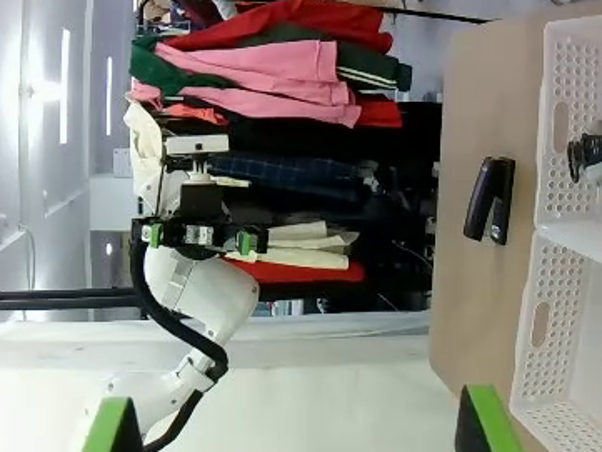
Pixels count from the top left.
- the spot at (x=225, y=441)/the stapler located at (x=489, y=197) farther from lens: The spot at (x=225, y=441)
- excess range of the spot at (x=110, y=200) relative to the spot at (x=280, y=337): 3.42 meters
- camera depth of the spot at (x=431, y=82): 2.69 meters
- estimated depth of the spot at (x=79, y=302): 2.19 meters
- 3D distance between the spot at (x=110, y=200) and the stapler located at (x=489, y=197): 5.37 meters
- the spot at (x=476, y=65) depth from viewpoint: 0.86 meters
